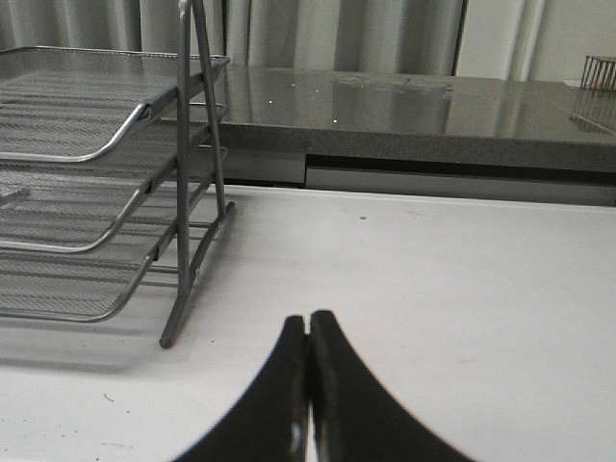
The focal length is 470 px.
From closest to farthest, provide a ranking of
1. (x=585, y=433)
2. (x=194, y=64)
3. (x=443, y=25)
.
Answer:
(x=585, y=433) < (x=194, y=64) < (x=443, y=25)

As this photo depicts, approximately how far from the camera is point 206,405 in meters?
0.34

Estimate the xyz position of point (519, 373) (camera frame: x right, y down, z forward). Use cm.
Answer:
(16.9, 12.2, 37.8)

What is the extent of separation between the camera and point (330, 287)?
1.567 ft

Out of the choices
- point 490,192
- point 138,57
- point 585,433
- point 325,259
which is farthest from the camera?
point 490,192

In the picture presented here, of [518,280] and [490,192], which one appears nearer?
[518,280]

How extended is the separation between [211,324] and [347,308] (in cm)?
12.7

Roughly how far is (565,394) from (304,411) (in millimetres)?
359

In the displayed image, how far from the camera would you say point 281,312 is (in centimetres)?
43.7

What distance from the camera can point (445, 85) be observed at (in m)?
1.06

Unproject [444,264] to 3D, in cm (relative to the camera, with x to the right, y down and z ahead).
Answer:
(15.5, 4.9, 52.7)

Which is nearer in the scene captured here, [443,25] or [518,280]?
[518,280]

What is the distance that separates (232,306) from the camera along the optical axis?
1.451 ft

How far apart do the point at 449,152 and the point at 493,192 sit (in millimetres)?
99

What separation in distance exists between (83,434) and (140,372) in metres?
0.06

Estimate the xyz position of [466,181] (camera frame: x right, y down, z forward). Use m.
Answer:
(0.235, -0.056, 0.692)

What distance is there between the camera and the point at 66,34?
1.21m

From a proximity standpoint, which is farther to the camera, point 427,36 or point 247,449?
point 427,36

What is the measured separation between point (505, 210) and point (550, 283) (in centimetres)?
18.6

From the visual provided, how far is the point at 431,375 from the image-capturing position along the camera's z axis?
14.61 inches

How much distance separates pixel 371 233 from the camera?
58.7cm

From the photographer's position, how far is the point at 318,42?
1193 millimetres

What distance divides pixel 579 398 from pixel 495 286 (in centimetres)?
15.0
